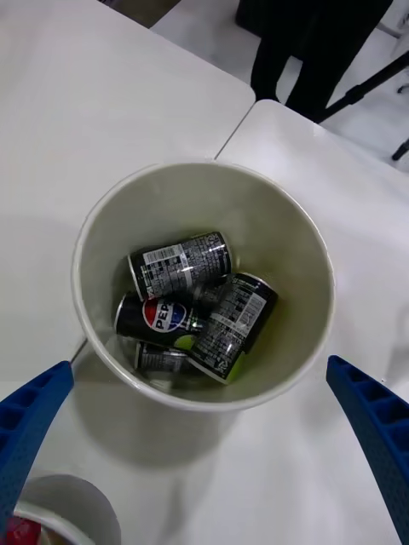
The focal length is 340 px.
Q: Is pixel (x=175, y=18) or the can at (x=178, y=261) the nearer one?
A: the can at (x=178, y=261)
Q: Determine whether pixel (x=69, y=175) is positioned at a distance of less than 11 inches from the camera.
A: no
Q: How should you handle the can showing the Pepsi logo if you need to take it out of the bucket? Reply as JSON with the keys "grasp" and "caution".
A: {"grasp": "Reach down from above and grip the can across its round body once it is clear of the cans resting against it", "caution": "Use gentle force to avoid denting it, and keep the fingers from hitting the bucket's rim"}
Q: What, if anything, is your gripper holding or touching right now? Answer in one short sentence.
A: The gripper is open and isn't holding anything.
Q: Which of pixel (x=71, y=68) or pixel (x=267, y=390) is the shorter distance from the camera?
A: pixel (x=267, y=390)
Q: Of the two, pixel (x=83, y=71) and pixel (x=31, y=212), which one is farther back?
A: pixel (x=83, y=71)
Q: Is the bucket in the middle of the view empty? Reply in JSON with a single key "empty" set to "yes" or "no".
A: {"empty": "no"}
